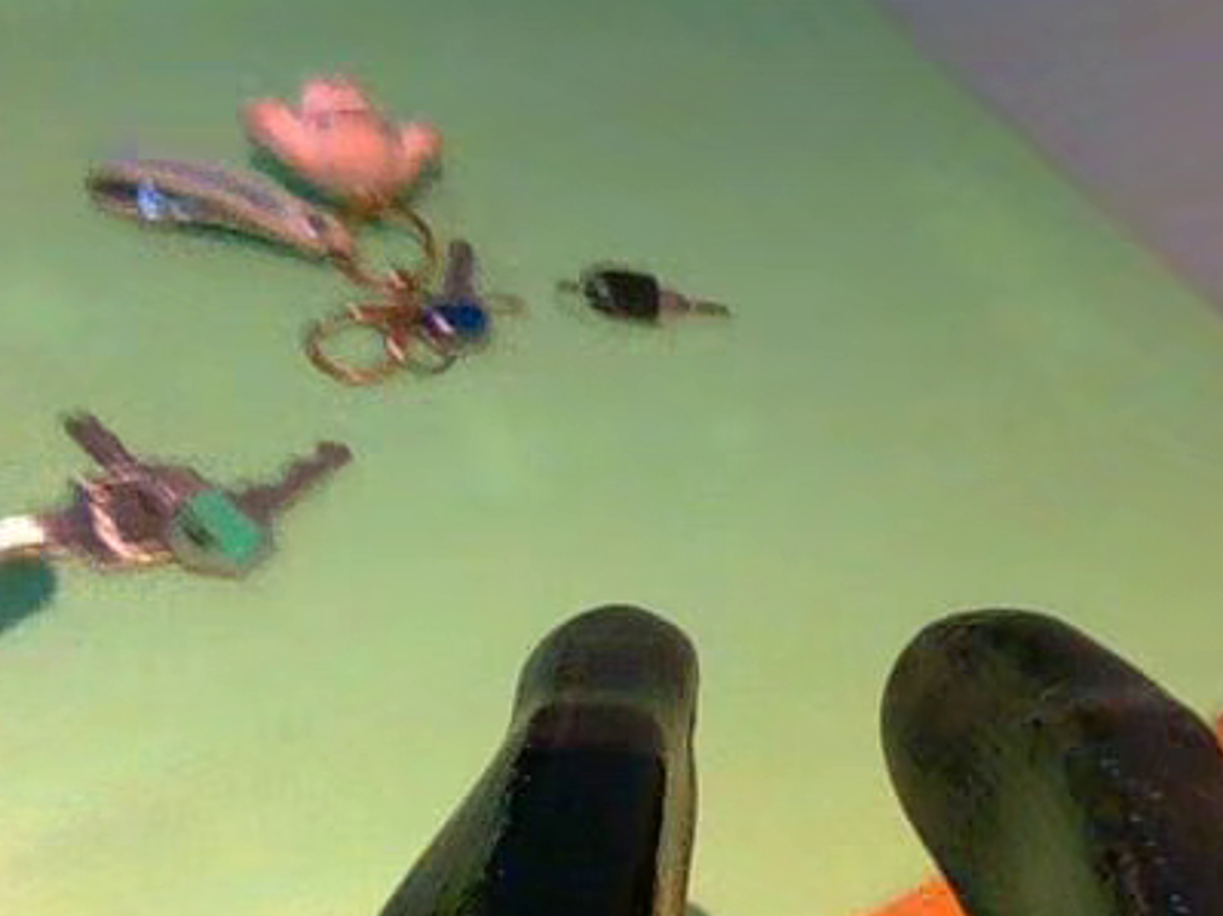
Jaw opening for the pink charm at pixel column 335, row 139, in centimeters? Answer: 4.0
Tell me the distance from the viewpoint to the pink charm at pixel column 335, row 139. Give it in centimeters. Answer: 32.3
